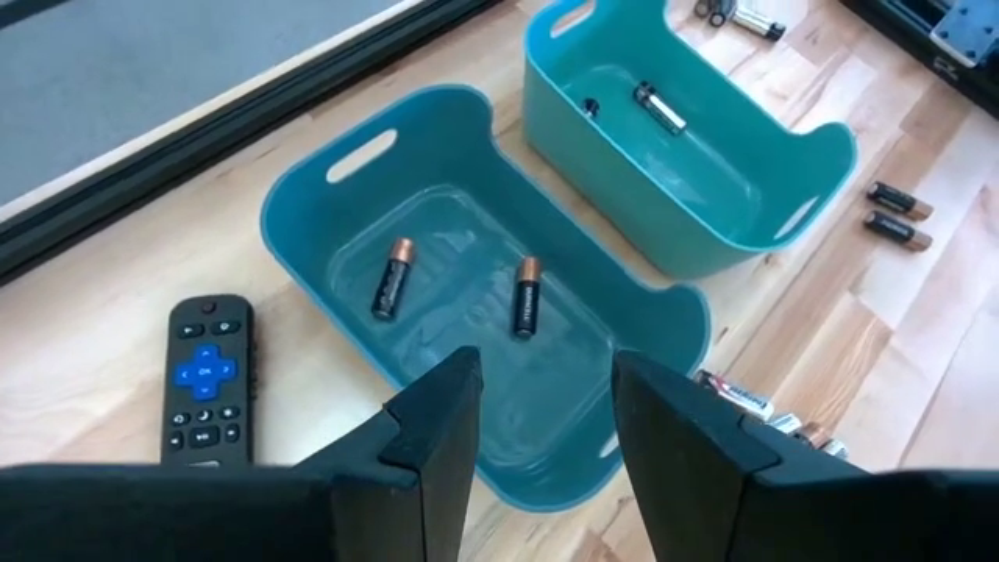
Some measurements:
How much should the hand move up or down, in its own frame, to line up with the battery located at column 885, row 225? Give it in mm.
Down: 33 millimeters
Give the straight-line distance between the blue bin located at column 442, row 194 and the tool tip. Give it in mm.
About 244 millimeters
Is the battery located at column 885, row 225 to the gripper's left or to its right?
Right
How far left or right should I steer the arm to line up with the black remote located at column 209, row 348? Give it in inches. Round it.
Left: 6 inches
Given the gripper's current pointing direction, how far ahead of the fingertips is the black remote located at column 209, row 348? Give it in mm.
About 134 millimeters
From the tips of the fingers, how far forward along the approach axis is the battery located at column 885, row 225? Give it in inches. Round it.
About 11 inches
